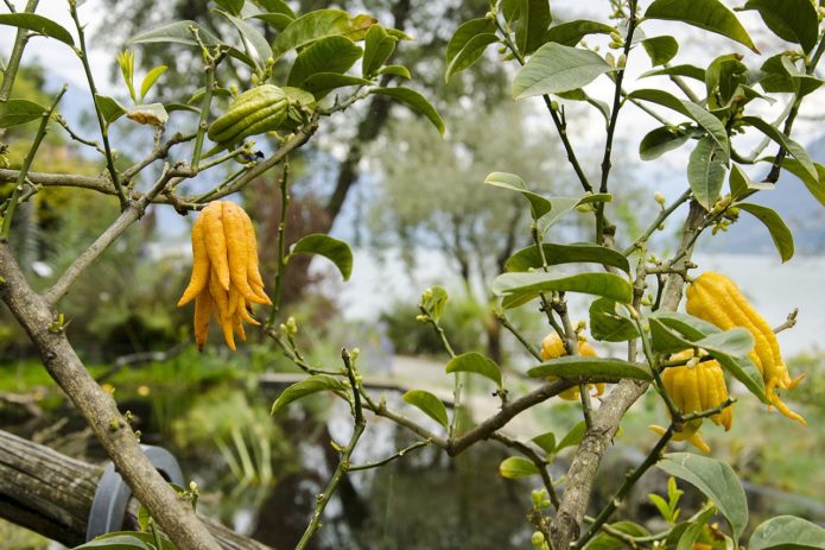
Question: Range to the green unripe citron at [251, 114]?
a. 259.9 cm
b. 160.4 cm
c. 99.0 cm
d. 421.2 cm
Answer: c

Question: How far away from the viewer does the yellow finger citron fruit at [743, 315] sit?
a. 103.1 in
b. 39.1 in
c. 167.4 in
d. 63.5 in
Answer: b

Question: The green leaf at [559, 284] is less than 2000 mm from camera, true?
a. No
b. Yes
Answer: b

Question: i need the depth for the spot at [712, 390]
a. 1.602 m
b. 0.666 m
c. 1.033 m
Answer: c

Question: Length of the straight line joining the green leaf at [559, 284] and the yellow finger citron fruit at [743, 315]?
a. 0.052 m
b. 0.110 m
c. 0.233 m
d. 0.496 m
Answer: c

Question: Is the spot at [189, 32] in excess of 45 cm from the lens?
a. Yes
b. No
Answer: a

